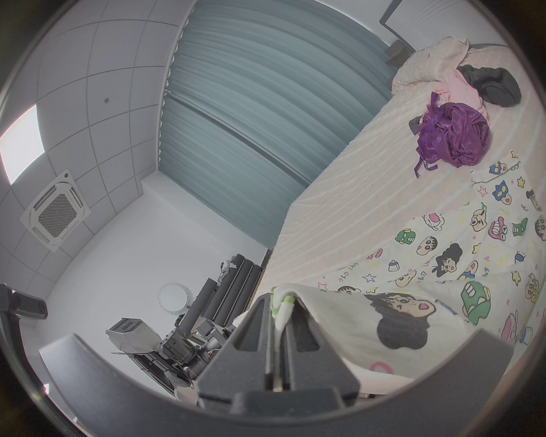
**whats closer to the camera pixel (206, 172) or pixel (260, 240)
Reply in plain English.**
Pixel (206, 172) is in front.

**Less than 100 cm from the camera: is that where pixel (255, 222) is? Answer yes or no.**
No

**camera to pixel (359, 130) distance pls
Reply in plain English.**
Pixel (359, 130) sits about 119 cm away.

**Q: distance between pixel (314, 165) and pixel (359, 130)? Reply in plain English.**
Best guess: 61 cm.

